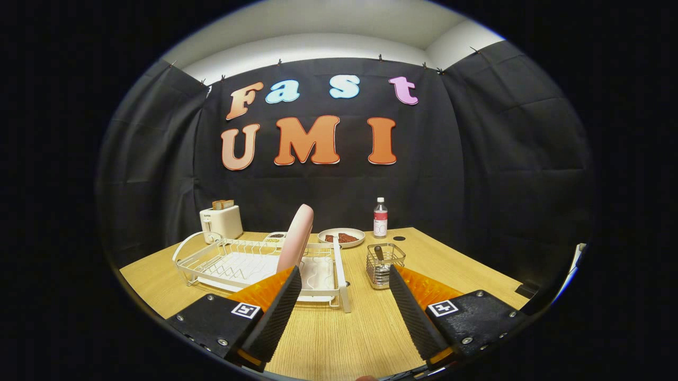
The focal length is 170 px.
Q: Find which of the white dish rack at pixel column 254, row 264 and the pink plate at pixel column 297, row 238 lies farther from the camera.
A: The white dish rack
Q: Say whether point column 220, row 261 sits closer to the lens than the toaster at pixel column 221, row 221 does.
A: Yep
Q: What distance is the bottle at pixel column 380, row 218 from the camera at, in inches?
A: 26.6 inches
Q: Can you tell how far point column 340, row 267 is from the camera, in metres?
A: 0.270 metres
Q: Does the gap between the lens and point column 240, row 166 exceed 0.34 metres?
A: Yep
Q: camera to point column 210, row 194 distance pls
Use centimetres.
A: 82.8 centimetres
